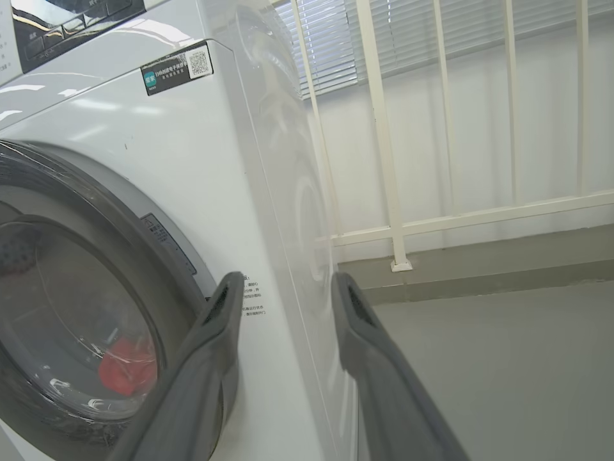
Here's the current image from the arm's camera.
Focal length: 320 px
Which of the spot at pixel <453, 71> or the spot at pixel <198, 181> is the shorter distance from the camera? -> the spot at pixel <198, 181>
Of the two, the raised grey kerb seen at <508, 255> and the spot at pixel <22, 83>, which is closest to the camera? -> the spot at pixel <22, 83>
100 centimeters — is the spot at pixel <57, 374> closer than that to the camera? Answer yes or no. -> yes
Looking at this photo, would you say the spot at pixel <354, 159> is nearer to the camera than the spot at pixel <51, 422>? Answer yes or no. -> no
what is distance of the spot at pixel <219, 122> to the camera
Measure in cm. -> 25.7 centimeters
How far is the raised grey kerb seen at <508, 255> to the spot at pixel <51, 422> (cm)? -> 121.9 centimeters
